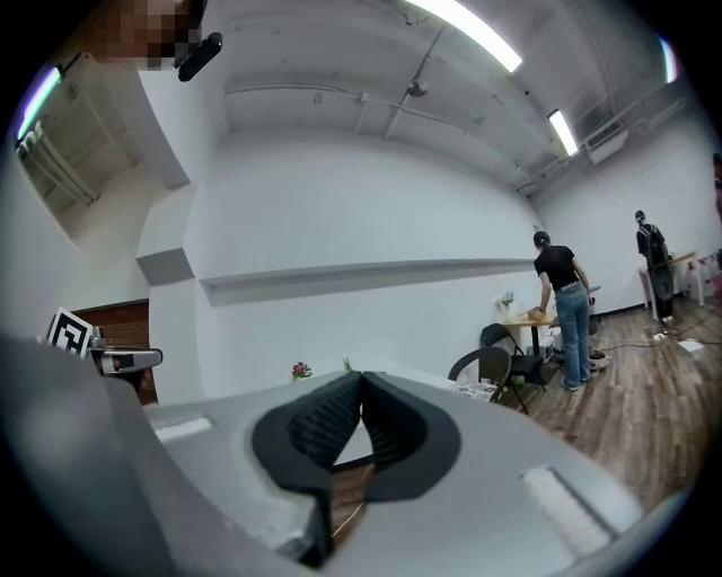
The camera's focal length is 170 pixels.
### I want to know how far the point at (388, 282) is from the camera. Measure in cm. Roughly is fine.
136 centimeters

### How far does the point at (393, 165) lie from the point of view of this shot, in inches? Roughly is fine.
61 inches

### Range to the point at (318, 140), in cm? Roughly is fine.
136 centimeters

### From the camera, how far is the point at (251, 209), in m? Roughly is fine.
1.01 meters

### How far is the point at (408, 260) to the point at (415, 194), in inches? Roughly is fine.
30 inches

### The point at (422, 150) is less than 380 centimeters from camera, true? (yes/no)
yes

